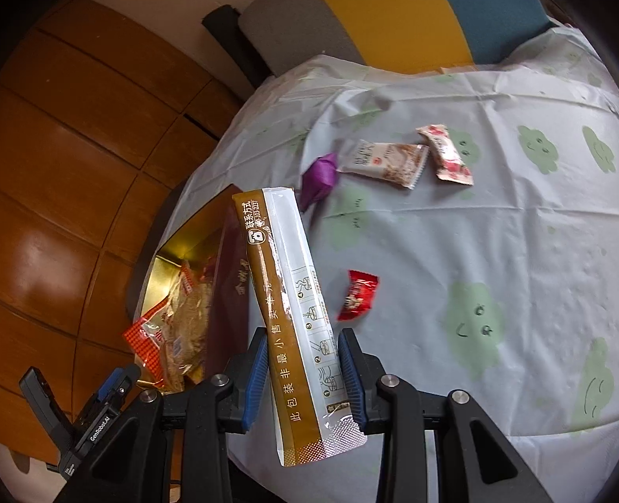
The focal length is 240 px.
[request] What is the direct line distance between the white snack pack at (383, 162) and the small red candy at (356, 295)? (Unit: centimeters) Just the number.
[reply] 13.3
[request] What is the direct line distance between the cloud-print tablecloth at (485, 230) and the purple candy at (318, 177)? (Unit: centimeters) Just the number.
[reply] 17.0
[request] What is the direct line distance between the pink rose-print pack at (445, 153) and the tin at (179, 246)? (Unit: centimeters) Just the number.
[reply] 45.8
